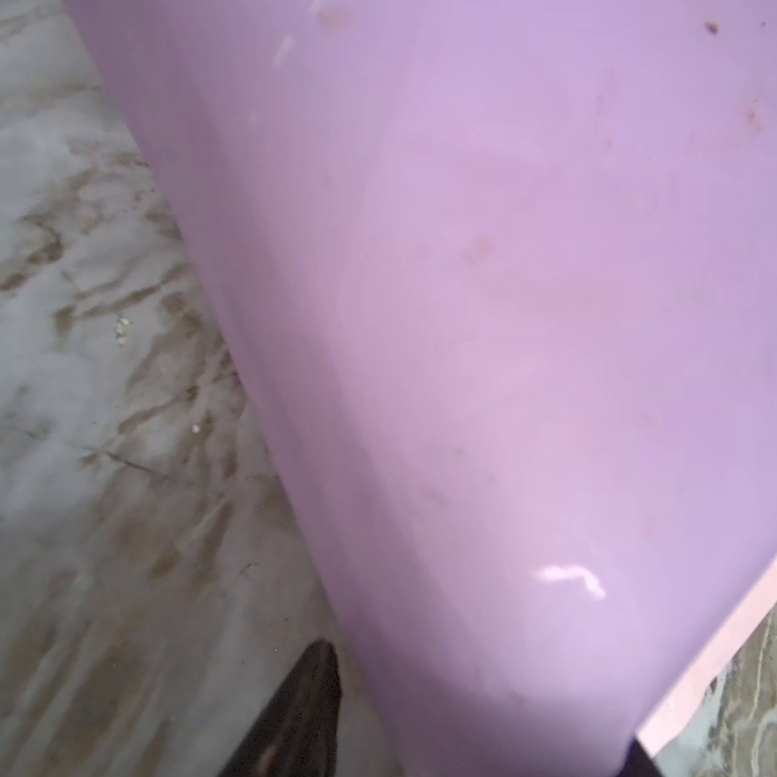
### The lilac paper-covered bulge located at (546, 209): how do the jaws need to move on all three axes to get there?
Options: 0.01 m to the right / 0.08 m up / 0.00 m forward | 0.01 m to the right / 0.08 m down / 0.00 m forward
0.01 m to the right / 0.08 m up / 0.00 m forward

